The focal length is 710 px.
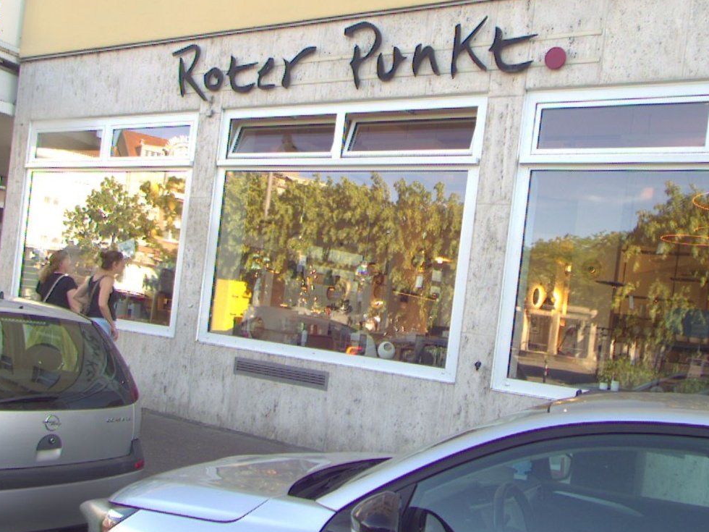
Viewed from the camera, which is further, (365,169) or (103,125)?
(103,125)

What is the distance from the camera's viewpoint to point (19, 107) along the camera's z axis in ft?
34.5

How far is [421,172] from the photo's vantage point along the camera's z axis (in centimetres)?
704

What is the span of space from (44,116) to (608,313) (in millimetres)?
8736

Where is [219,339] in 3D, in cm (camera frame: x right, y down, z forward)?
(-153, 81, 811)

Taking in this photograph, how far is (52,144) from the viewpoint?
1060 cm

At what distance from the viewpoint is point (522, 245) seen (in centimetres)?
636

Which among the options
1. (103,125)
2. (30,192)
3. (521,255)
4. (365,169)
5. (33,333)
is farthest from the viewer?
(30,192)

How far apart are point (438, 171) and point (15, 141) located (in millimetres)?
6686

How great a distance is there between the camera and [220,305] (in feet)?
27.9

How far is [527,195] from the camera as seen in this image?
21.0 ft

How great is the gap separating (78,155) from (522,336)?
756cm

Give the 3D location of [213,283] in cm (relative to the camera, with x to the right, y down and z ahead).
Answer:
(-162, 20, 825)

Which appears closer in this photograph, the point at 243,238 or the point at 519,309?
the point at 519,309

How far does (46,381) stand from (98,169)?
626 centimetres

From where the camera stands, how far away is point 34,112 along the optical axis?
10.3 meters

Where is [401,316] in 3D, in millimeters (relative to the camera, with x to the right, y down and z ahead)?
(823, 852, 12319)

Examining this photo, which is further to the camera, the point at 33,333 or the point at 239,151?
the point at 239,151

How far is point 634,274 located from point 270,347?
46.4 ft

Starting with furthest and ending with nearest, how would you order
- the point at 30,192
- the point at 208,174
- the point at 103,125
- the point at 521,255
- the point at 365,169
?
the point at 30,192
the point at 103,125
the point at 208,174
the point at 365,169
the point at 521,255

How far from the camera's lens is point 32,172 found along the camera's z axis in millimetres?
10209

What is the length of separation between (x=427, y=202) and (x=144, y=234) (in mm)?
6804

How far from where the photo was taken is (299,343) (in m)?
9.27
